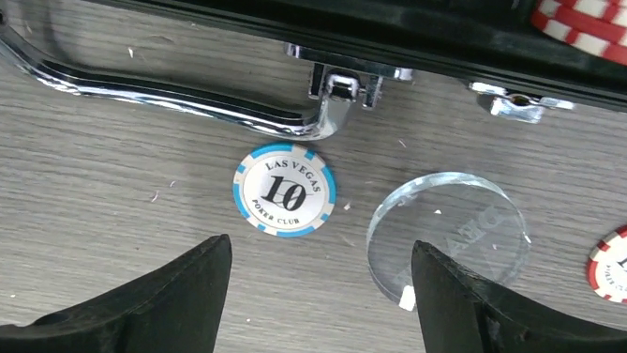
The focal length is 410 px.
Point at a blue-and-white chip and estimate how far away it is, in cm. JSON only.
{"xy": [284, 182], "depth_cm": 15.6}
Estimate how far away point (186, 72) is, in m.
0.140
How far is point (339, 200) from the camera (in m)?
0.161
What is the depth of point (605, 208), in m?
0.156
